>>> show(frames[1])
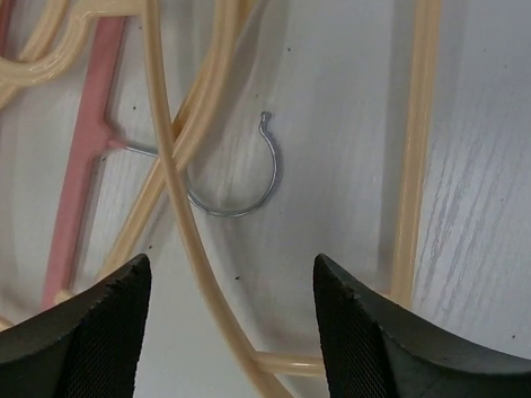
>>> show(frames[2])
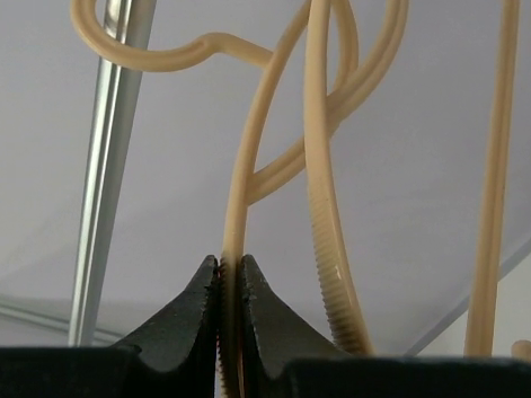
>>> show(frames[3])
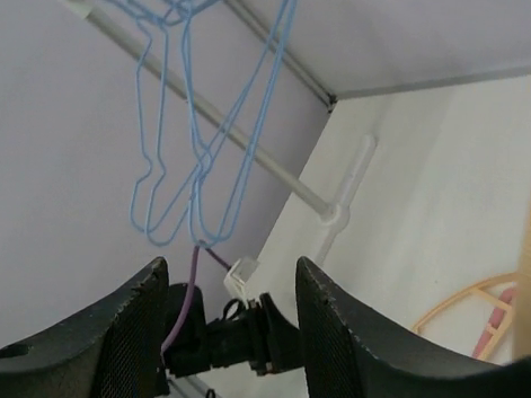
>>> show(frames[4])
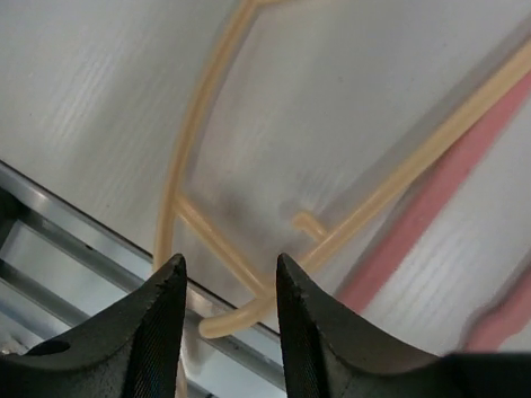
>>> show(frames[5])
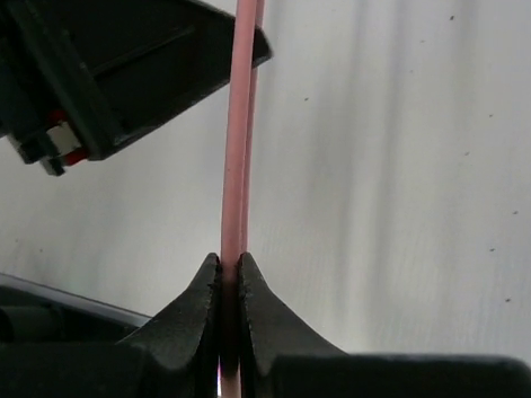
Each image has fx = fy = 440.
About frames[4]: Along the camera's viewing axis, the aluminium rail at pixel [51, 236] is 20.9 cm out.
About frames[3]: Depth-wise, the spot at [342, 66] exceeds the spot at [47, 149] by 23.6 cm.
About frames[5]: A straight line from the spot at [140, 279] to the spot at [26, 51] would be 28.1 cm long.
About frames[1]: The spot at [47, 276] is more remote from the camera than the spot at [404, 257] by 3.1 cm.
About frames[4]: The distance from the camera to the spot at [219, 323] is 19.3 cm.
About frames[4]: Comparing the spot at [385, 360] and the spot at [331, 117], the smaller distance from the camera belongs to the spot at [385, 360].
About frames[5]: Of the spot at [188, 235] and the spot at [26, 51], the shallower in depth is the spot at [26, 51].
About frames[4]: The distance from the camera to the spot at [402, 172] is 20.1 cm.
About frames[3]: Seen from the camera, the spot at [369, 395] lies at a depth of 6.7 cm.
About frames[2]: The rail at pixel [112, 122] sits 21.2 cm from the camera.
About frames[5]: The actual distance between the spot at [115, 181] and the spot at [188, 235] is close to 10.3 cm.
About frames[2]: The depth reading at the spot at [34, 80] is 58.2 cm.
